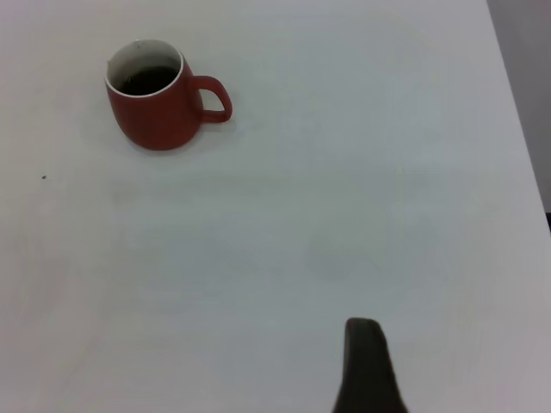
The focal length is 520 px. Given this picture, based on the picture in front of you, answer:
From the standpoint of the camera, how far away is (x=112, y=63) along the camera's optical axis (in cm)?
50.0

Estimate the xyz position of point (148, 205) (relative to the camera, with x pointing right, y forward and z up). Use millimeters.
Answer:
(-114, 490, 5)

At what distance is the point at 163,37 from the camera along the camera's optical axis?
595mm

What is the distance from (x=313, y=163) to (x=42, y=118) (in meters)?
0.281

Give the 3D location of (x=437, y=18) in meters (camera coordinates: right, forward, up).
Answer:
(0.193, 0.613, 0.224)

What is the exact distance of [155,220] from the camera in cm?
48.2

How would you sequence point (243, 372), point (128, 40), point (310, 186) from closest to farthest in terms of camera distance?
point (243, 372) → point (310, 186) → point (128, 40)

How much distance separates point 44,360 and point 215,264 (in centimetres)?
15.5

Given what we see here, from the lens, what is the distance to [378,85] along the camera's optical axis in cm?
56.2

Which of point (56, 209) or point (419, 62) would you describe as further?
point (419, 62)

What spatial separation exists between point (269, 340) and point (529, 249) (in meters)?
0.245

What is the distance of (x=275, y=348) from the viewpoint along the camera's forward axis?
1.393 ft

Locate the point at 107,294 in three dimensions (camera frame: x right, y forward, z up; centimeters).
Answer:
(-13.9, 44.8, -7.1)

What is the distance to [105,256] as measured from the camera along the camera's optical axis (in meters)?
0.464

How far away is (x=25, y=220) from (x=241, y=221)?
197mm

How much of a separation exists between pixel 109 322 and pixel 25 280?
87 mm

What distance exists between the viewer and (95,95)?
554 mm

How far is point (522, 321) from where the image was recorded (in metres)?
0.437

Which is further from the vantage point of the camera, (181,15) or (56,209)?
(181,15)

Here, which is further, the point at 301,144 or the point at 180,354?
the point at 301,144

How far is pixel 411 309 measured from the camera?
44.1 cm

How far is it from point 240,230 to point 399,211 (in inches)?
5.82

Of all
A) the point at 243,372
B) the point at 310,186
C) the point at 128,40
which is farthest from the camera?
the point at 128,40
